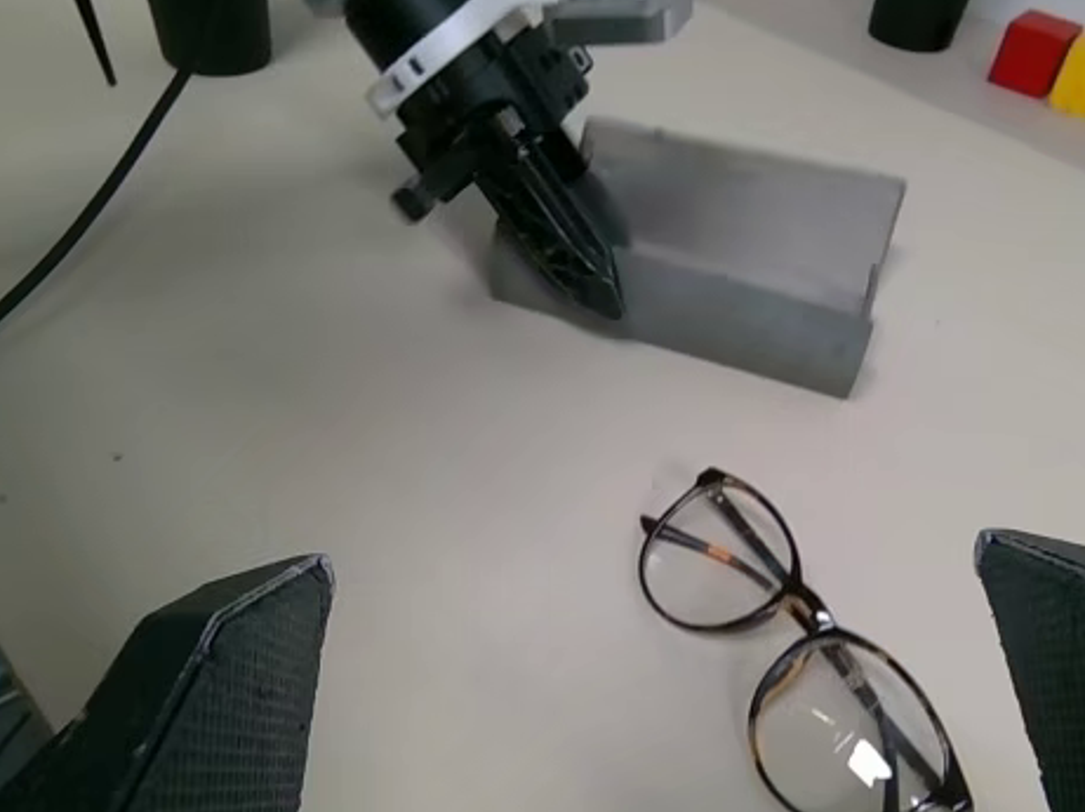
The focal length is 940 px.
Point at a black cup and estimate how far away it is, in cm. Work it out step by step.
Pixel: (914, 15)
Edges: (874, 7), (966, 7)
Size in the image = 966 − 874 = 92 px
Physical size ≈ 6.1 cm
Depth = focal length × physical size / size in the image = 940 × 6.1 / 92 = 62.3 cm
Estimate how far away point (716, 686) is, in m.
0.268
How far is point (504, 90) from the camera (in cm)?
31.2
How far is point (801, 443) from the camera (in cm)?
34.3
